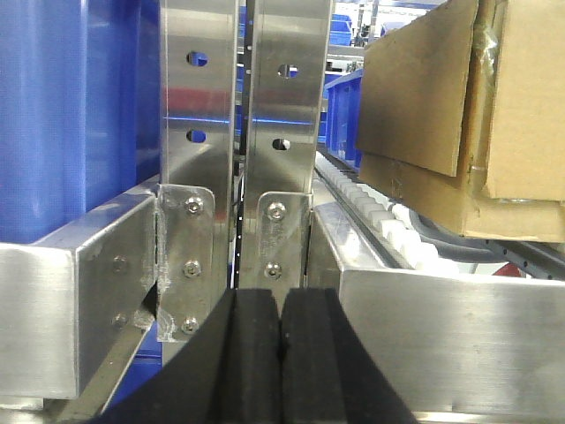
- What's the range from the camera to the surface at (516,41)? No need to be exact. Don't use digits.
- eleven inches
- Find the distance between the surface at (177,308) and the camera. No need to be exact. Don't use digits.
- thirteen inches
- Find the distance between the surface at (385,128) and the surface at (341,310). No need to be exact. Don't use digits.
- eighteen inches
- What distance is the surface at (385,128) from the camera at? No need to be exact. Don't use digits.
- twenty inches
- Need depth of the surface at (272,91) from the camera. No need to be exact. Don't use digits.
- ten inches
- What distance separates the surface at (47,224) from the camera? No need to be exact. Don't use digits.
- nine inches
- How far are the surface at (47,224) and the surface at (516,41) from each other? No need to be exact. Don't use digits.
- twelve inches
